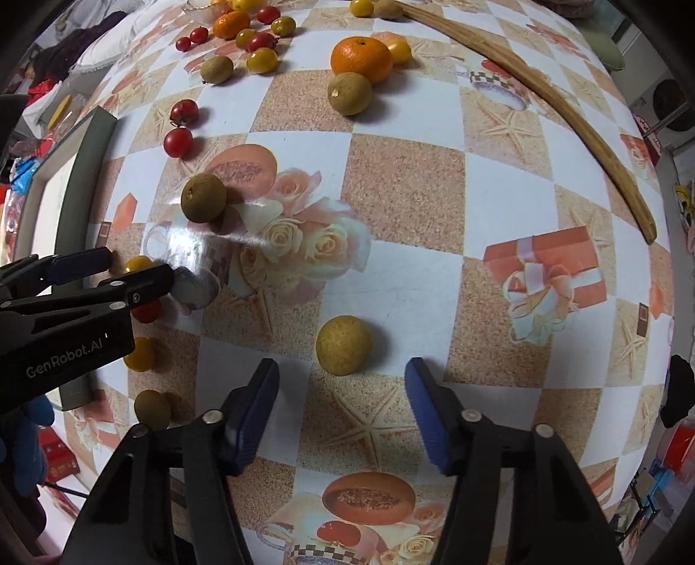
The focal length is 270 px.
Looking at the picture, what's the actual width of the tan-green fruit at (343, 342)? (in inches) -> 0.9 in
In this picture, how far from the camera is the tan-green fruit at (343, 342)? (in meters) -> 0.106 m
